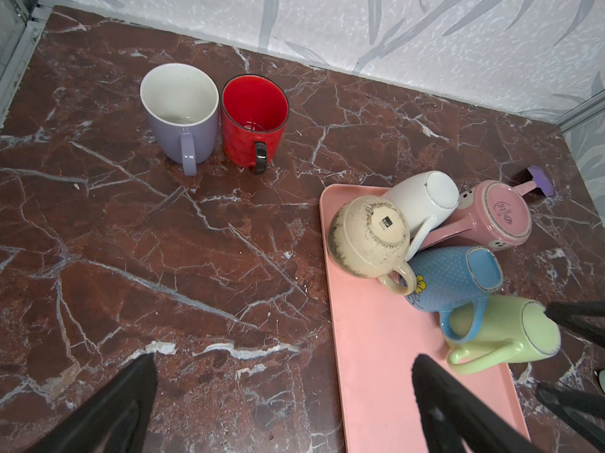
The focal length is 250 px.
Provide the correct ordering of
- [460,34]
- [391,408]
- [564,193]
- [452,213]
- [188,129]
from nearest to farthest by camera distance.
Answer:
[188,129] → [391,408] → [452,213] → [460,34] → [564,193]

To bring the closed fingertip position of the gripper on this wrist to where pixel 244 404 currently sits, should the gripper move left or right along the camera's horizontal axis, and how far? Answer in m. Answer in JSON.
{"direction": "left", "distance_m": 0.060}

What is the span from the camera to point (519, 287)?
47.3cm

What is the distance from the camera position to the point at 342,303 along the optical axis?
0.357 m

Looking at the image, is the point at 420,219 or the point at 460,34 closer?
the point at 420,219

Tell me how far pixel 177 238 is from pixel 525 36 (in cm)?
72.6

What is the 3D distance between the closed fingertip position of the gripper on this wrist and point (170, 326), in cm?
24.9

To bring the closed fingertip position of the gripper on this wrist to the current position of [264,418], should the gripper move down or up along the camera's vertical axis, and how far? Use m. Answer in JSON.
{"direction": "down", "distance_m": 0.154}

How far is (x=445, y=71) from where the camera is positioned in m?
0.577

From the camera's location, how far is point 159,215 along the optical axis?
1.056 ft

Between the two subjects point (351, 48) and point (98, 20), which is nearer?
point (98, 20)

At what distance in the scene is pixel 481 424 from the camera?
2.62 inches

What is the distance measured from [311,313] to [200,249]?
6.55 inches

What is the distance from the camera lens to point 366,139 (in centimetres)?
47.9

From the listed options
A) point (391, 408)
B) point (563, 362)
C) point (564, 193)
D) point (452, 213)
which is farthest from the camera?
point (564, 193)

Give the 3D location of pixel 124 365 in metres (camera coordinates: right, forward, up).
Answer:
(-0.191, 0.262, -0.139)

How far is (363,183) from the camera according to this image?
0.443 metres

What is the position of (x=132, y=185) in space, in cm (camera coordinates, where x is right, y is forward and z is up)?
(-22.5, 32.4, 5.1)

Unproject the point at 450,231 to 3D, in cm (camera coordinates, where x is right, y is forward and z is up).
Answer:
(19.6, 35.4, -0.6)

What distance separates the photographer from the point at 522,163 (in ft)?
1.969

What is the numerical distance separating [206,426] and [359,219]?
0.895 ft

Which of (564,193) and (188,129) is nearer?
(188,129)

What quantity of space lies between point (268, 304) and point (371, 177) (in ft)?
0.883

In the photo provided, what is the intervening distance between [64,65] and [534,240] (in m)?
0.853

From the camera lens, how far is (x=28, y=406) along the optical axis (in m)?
0.229

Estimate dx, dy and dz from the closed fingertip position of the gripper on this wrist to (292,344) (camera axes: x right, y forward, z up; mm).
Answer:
(-7, 228, -89)

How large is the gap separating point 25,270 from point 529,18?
859mm
